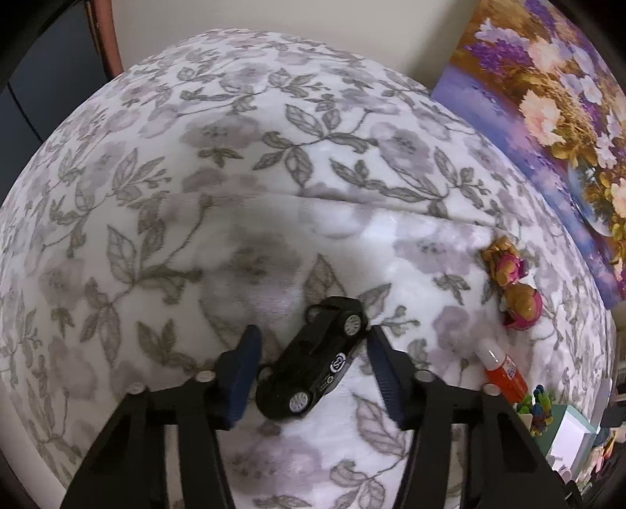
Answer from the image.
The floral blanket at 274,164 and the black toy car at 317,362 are 5.7 inches apart.
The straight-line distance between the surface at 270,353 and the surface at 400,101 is 11.9 inches.
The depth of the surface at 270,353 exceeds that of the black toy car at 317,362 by 1.2 inches.
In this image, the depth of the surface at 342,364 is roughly 4.2 inches.
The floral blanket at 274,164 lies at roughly 6.7 inches from the camera.
